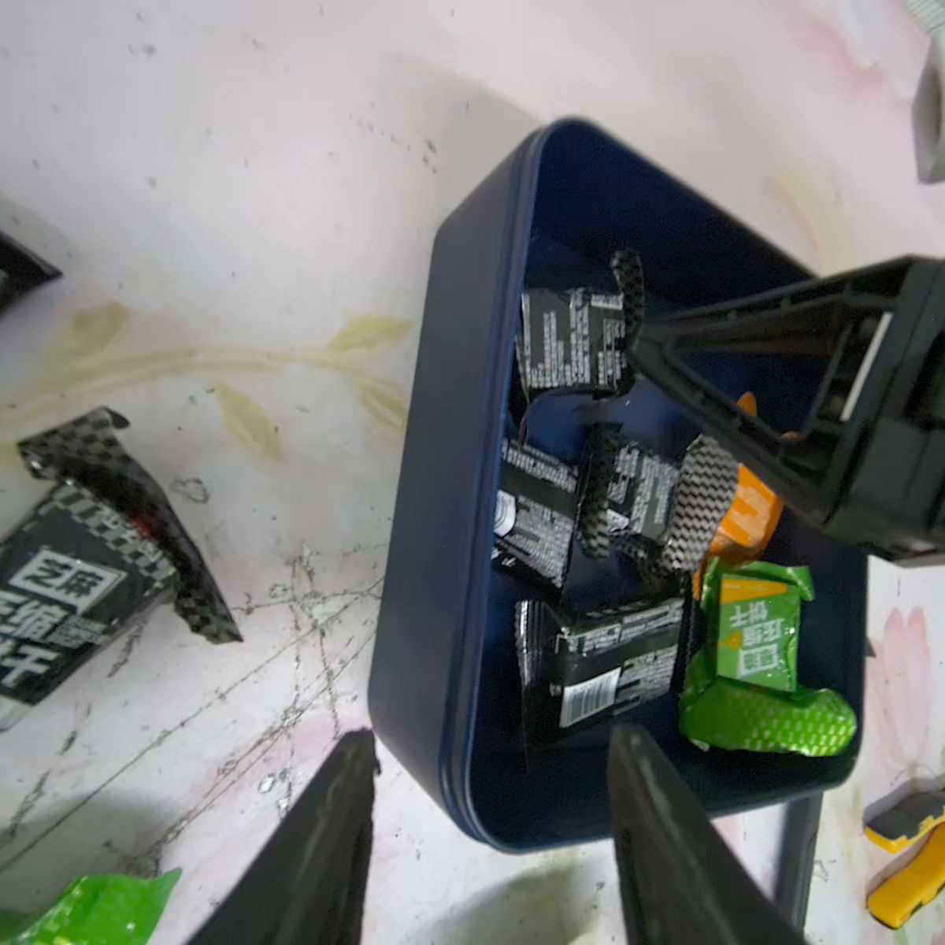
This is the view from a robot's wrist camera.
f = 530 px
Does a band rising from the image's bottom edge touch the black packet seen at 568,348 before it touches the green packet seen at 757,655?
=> no
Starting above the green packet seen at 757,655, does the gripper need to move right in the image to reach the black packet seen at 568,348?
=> no
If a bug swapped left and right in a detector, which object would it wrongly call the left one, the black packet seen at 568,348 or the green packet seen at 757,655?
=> the green packet
